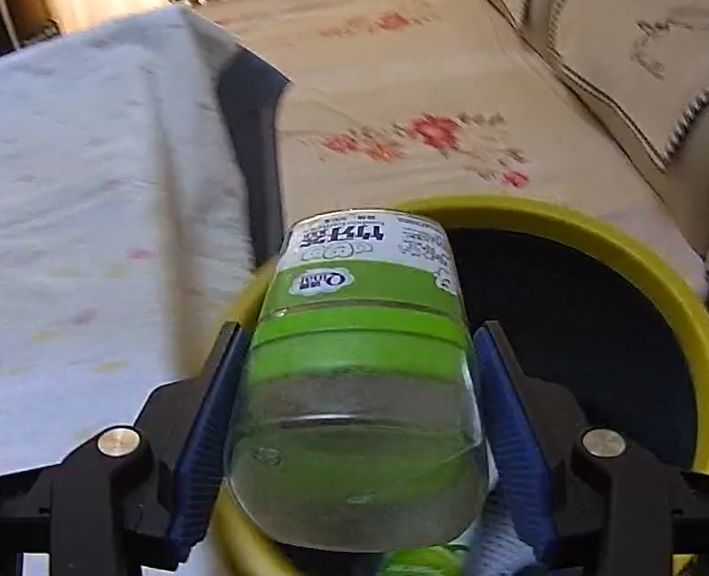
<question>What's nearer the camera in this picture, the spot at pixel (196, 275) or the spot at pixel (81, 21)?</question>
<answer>the spot at pixel (196, 275)</answer>
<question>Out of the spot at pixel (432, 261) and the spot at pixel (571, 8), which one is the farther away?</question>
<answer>the spot at pixel (571, 8)</answer>
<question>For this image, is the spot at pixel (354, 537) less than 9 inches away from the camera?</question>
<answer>yes</answer>
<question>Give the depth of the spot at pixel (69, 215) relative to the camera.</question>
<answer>10.1 inches</answer>
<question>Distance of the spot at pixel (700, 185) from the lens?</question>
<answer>29.7 inches</answer>
